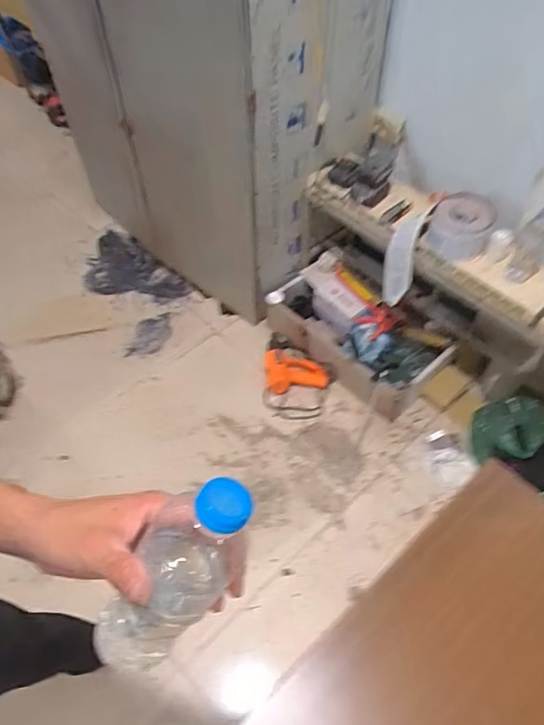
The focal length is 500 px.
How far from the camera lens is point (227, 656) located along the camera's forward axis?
123.1cm

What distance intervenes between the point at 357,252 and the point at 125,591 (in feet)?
5.911

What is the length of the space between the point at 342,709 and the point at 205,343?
1.406 metres

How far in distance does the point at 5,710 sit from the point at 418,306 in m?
1.610

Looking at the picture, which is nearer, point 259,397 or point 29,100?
point 259,397

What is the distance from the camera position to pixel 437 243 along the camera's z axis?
1371 millimetres

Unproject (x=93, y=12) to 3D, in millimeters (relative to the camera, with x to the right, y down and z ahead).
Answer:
(-434, -860, 1366)

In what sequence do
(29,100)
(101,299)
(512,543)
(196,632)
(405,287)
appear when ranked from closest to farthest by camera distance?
(512,543) → (196,632) → (405,287) → (101,299) → (29,100)

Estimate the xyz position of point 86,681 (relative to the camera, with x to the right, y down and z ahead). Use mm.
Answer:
(-448, 777, 1186)

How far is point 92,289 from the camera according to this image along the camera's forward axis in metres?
1.942

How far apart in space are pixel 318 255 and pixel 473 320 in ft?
1.926

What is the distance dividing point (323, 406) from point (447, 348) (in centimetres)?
45.7

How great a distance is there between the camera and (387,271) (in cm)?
152.4

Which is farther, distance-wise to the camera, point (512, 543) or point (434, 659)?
point (512, 543)

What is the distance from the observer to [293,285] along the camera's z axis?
5.888ft

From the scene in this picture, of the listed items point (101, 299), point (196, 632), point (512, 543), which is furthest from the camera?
point (101, 299)

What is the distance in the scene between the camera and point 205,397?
1.706 m

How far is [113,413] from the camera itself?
1.728m

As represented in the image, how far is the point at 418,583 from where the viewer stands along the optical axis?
22.59 inches

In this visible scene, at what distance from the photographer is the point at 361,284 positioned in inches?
71.51

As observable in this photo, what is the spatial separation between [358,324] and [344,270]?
0.722 feet

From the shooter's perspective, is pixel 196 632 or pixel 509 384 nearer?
pixel 196 632

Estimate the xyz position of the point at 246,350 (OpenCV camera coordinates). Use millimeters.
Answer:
(-83, -38, 1779)
